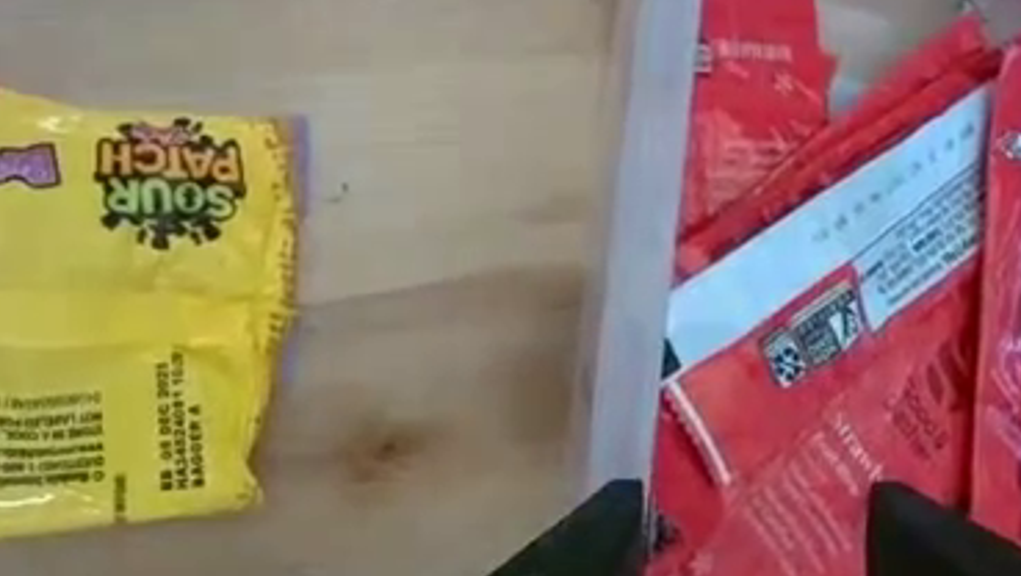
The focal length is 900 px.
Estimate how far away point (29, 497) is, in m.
0.149
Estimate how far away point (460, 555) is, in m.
0.193
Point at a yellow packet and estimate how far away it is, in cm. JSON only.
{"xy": [29, 306], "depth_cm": 15.0}
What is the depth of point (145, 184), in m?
0.157
